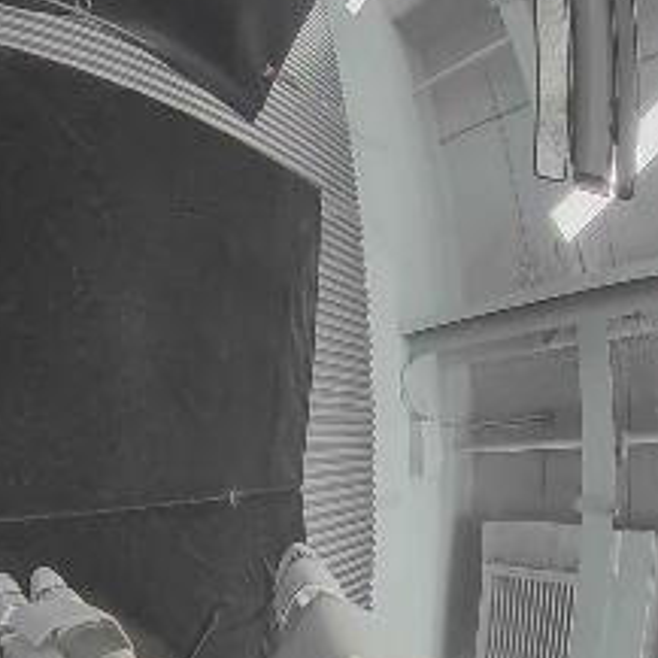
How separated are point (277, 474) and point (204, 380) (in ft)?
1.007

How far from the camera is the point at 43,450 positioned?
1.921ft

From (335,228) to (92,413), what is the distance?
3.414 feet

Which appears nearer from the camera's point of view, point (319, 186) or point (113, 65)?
point (113, 65)

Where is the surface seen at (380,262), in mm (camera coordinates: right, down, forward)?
(220, -222, 1777)

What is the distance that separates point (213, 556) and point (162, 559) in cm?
14.4

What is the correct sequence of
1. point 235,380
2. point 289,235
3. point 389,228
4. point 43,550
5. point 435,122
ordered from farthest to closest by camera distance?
point 435,122, point 389,228, point 289,235, point 235,380, point 43,550

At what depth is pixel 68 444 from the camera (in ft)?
2.056

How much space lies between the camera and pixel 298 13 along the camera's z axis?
103.3 cm

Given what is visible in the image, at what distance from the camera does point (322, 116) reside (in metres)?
1.611

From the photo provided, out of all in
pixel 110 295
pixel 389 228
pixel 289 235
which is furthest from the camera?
pixel 389 228

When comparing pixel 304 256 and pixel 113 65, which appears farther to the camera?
pixel 304 256

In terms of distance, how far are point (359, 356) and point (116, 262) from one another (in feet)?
3.063

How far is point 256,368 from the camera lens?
1057mm

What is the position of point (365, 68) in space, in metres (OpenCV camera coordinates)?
(0.260, -1.081, 2.111)

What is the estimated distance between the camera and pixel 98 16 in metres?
0.771

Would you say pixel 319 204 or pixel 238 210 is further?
pixel 319 204

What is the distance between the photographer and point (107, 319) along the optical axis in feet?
2.418

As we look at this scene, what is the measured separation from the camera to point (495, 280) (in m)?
2.411

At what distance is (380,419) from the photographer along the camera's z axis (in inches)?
62.44

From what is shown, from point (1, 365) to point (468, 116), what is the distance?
2807 millimetres

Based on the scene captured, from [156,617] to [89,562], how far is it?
0.189 m

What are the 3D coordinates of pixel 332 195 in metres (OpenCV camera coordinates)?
(0.026, -0.389, 1.537)
